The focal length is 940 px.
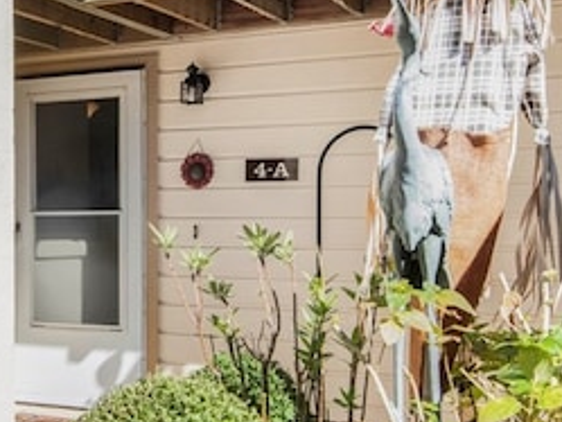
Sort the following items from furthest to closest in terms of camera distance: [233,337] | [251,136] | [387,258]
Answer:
[251,136], [233,337], [387,258]

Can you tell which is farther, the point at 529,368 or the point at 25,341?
the point at 25,341

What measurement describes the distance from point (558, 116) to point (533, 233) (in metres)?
1.67

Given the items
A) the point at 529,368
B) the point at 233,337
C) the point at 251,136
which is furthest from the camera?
the point at 251,136

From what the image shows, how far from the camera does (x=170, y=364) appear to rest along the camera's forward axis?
5.45 meters

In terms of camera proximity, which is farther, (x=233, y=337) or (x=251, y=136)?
(x=251, y=136)

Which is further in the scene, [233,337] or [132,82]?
[132,82]

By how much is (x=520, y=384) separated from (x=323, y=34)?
3.51m

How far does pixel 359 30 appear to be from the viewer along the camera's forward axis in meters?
5.15

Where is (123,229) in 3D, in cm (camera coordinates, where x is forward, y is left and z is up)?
(558, 95, -11)

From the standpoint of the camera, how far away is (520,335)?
2.27 meters

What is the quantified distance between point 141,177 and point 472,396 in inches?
124

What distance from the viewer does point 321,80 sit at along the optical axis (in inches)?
205

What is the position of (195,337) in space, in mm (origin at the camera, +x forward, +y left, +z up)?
(5360, 493, -722)

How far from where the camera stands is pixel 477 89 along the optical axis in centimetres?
309

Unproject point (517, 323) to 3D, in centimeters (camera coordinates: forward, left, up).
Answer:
(260, -60, -30)

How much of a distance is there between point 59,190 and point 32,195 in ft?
0.61

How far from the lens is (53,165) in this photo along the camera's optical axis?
18.9ft

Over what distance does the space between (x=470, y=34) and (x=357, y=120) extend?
2.05m

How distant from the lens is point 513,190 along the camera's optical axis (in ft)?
16.3

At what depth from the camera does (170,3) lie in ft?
15.8

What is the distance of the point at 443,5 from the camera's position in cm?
316

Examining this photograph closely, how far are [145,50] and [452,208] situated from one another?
3.09 metres
